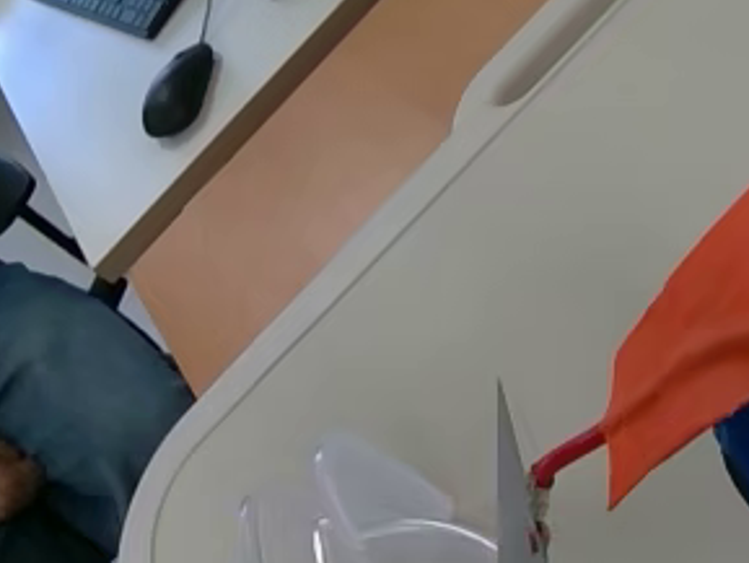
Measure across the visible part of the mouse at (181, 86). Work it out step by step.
Real size ≈ 9.9 cm
Opposite edges: (155, 138), (203, 43)
Size in the image = √((203 - 155)² + (138 - 43)²) = 106 px
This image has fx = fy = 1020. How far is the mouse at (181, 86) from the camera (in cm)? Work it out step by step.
Depth = focal length × real size / size in the image = 1020 × 9.9 / 106 = 95.3 cm
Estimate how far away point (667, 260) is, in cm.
30.2
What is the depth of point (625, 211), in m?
0.317
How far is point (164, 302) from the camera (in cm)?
80.4
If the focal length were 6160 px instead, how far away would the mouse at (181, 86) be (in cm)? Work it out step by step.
Depth = focal length × real size / size in the image = 6160 × 9.9 / 106 = 575.3 cm
